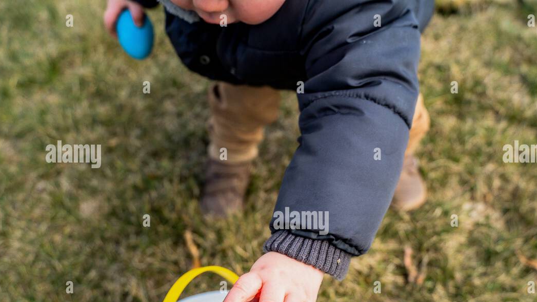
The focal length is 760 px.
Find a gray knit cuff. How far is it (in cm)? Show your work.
Pixel: (310, 252)
Endpoints: (269, 238), (349, 266)
Span in pixels = sqrt((349 - 269)**2 + (266 - 238)**2) = 85 px
Physical span ~ 6.8 cm
Depth = focal length * physical span / span in pixels = 760 * 6.8 / 85 = 60.8 cm
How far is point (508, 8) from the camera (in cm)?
112.9
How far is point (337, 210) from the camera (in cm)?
60.6
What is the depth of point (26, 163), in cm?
98.1
